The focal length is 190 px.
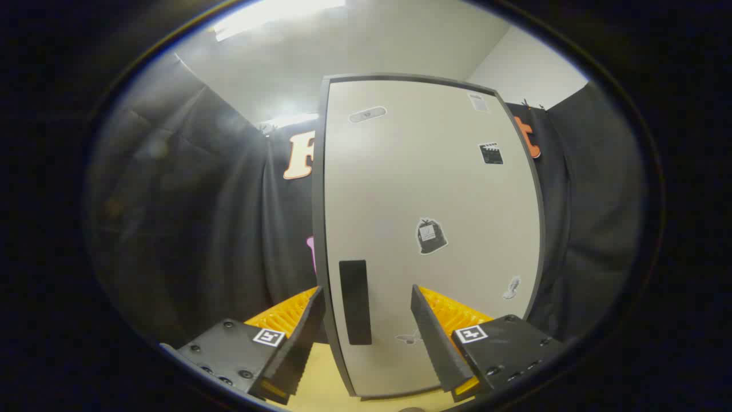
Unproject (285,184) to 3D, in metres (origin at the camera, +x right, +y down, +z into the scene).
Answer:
(-0.440, -0.169, 0.879)

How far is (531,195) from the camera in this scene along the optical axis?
9.06 inches

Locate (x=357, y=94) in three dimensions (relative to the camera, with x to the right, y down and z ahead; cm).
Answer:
(-2.3, -23.5, 26.0)

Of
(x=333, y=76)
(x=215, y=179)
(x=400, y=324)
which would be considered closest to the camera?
(x=400, y=324)

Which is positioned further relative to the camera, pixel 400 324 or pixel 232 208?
pixel 232 208

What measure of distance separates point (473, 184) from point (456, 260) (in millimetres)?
121

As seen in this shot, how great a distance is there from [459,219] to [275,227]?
0.822 m

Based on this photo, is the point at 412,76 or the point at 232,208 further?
the point at 232,208

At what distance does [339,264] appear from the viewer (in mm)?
216

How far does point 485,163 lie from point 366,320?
30.5 centimetres

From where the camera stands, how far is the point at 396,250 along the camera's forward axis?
21.8cm

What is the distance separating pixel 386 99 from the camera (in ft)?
0.844

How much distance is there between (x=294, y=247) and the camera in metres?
0.771

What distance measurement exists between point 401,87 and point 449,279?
0.369 m

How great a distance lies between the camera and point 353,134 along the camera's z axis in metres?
0.243

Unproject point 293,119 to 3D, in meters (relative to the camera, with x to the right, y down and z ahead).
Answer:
(-0.593, -0.816, 1.171)

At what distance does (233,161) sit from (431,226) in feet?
3.743

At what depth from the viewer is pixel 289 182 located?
2.888 feet

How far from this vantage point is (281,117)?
119.2cm

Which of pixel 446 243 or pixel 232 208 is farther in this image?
pixel 232 208

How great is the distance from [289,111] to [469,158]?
4.973 ft

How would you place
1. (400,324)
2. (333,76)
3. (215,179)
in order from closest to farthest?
(400,324), (333,76), (215,179)

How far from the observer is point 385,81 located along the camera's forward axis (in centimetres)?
26.8
